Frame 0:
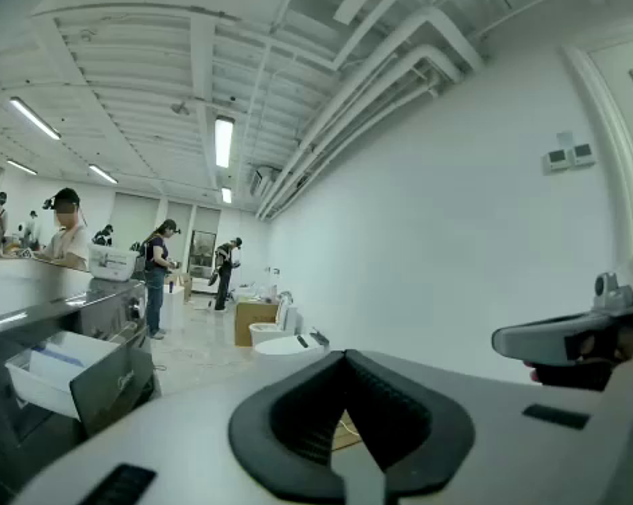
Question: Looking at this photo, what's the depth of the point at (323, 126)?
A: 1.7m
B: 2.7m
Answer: A: 1.7m

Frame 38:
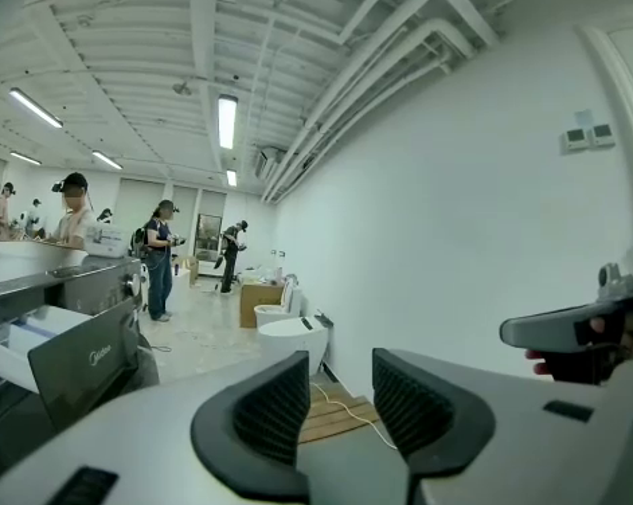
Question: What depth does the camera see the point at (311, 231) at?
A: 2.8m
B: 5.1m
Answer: A: 2.8m

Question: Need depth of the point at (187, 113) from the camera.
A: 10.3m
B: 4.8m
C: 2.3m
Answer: C: 2.3m

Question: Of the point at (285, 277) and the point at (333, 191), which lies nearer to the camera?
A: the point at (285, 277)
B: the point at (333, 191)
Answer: B: the point at (333, 191)

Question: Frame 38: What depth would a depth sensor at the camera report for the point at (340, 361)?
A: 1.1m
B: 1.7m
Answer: B: 1.7m

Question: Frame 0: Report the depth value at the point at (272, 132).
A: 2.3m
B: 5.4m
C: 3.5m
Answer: A: 2.3m

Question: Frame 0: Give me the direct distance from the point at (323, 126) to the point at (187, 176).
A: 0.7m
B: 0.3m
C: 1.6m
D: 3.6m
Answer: D: 3.6m

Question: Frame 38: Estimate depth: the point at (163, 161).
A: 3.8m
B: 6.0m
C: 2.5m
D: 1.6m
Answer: A: 3.8m

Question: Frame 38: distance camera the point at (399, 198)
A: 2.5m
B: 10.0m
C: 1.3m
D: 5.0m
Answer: C: 1.3m

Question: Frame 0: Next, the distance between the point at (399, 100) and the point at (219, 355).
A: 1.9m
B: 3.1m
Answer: B: 3.1m

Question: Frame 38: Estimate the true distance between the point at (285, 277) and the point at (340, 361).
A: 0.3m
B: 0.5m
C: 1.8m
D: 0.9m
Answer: C: 1.8m

